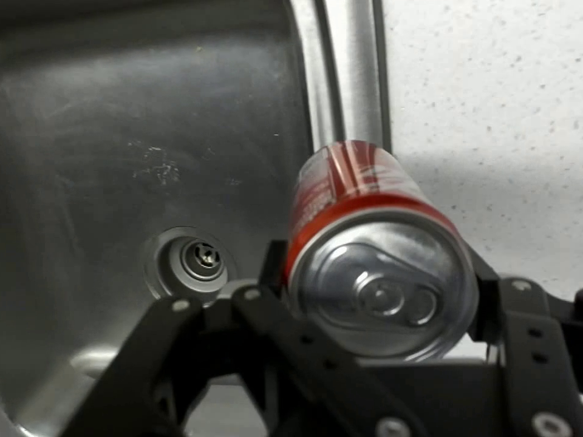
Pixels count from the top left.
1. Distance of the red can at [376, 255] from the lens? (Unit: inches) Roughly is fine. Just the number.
5
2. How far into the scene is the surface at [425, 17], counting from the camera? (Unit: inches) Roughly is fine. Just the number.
10
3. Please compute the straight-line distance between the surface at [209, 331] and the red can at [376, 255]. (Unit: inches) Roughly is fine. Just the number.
2
